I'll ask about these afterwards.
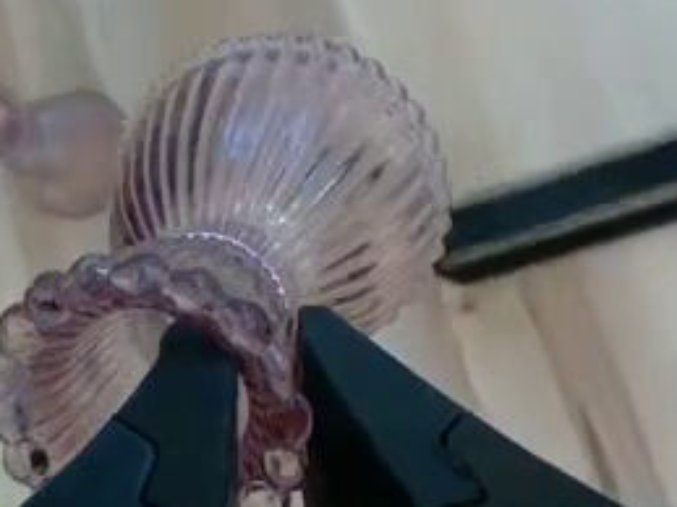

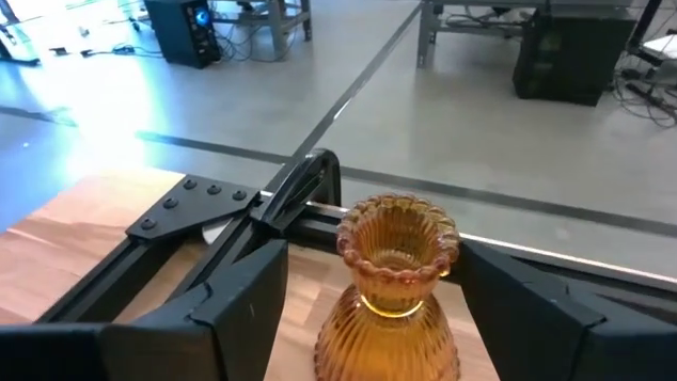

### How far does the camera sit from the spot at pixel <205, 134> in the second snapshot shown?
2.021 m

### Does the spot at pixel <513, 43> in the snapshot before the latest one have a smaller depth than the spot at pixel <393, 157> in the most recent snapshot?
yep

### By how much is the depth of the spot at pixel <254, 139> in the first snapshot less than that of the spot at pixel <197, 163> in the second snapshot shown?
1.662 m

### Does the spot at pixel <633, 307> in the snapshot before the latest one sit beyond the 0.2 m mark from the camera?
yep

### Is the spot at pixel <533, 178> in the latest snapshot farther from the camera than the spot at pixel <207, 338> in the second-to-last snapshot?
yep

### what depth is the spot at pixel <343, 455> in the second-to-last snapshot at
0.080 m

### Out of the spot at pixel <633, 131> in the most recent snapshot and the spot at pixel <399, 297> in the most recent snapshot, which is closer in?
the spot at pixel <399, 297> in the most recent snapshot

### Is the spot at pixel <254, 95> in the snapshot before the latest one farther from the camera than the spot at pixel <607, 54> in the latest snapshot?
nope

